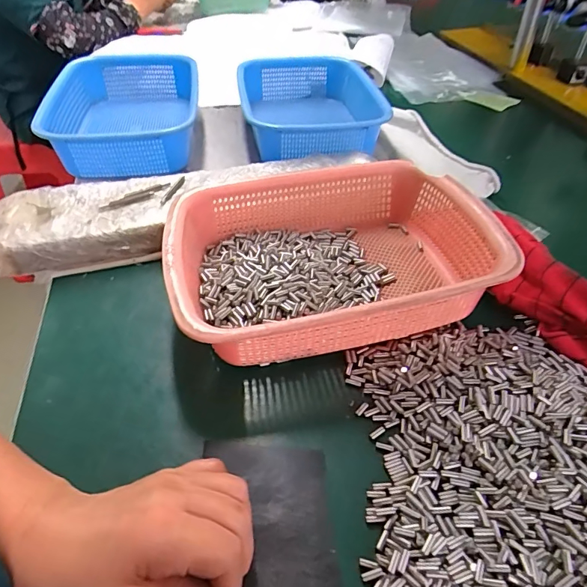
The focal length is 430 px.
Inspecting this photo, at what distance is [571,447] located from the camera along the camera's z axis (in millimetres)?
306

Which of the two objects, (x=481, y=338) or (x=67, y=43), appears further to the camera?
(x=67, y=43)

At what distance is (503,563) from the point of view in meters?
0.264

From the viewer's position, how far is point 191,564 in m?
0.222

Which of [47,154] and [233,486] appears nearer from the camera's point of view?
[233,486]

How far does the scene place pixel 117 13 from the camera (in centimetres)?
100.1

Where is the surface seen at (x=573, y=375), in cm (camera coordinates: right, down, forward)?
(23.6, 6.9, 36.1)

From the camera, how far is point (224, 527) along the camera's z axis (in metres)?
0.241

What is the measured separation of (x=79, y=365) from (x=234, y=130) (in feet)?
1.534

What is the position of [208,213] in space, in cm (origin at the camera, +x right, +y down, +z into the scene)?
(-9.1, -8.6, 45.8)

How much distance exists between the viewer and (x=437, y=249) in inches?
18.35

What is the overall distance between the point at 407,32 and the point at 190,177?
2.992 feet

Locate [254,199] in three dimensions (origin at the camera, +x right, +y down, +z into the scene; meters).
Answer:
(-0.042, -0.102, 0.468)

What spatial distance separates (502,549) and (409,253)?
28.8cm

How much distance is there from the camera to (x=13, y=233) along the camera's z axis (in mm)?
431

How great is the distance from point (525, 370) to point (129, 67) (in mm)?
747

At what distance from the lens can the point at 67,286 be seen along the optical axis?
0.446 m

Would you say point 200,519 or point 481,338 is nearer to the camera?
point 200,519

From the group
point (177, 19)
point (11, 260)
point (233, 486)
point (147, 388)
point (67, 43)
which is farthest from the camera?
point (177, 19)

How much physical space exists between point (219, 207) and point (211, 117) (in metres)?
0.345

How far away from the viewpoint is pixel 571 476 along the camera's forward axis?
0.959 ft

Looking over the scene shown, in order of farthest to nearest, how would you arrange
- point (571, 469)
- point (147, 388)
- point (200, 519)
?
point (147, 388) → point (571, 469) → point (200, 519)

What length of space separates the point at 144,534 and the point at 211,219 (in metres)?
0.316
